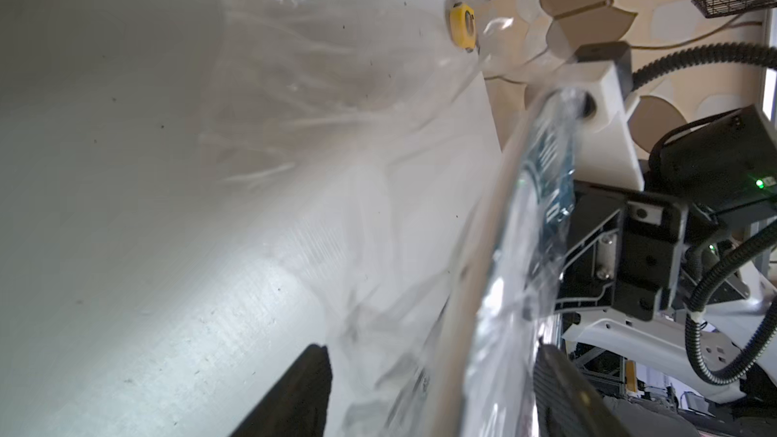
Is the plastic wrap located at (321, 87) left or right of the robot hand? Left.
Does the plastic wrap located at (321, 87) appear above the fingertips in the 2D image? Yes.
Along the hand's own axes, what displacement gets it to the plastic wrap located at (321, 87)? Left: 9.9 cm, up: 2.2 cm, forward: 22.9 cm.
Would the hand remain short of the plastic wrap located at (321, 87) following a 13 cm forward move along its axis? Yes.
